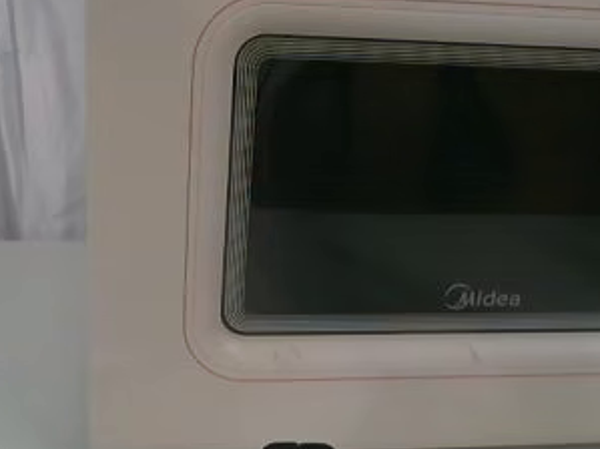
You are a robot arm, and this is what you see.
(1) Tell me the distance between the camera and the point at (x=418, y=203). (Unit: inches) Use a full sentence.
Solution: Relative to the camera, the point at (x=418, y=203) sits at a depth of 12.7 inches.
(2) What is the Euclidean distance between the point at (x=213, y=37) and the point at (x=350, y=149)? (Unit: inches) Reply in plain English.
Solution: Straight-line distance, the point at (x=213, y=37) to the point at (x=350, y=149): 2.7 inches.
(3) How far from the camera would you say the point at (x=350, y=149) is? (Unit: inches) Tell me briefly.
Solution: The camera depth at the point at (x=350, y=149) is 12.0 inches.
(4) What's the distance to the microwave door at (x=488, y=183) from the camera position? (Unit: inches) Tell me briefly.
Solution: The depth of the microwave door at (x=488, y=183) is 12.8 inches.
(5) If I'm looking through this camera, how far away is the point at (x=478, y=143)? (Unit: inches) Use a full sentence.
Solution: From where the picture was taken, the point at (x=478, y=143) is about 12.4 inches away.
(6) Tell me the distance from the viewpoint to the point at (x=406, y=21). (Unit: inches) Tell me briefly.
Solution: The point at (x=406, y=21) is at a depth of 11.1 inches.
